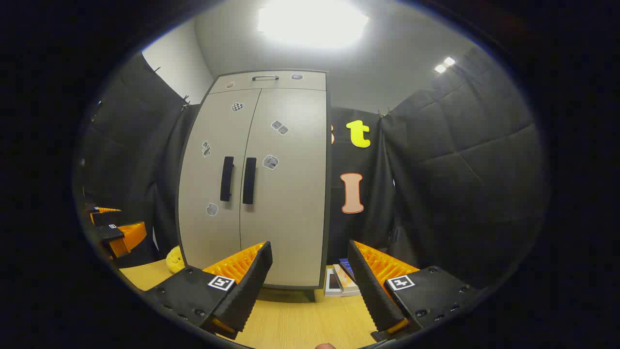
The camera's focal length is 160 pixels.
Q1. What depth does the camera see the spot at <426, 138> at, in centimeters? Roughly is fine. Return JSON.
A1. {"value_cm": 70}

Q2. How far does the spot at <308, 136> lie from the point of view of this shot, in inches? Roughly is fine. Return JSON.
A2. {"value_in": 18}

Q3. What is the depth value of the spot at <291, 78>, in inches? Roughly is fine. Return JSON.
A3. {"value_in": 20}

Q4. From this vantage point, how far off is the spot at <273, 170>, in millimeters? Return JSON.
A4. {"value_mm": 437}

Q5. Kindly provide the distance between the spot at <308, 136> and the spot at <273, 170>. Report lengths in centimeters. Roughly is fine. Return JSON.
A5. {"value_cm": 16}

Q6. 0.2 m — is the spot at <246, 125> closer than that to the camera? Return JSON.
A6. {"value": false}

